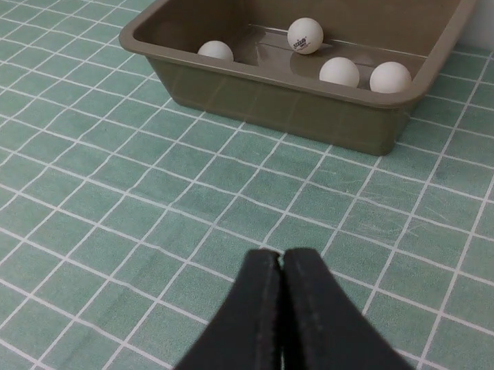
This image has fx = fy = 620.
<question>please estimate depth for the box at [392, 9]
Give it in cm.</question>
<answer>It's 67.5 cm away.</answer>
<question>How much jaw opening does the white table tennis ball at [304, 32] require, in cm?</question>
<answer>About 4.0 cm across.</answer>
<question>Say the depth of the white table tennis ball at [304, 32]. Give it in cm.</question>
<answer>Depth: 69.1 cm.</answer>
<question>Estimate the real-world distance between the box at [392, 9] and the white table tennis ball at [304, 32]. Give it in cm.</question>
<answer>9.8 cm or so.</answer>
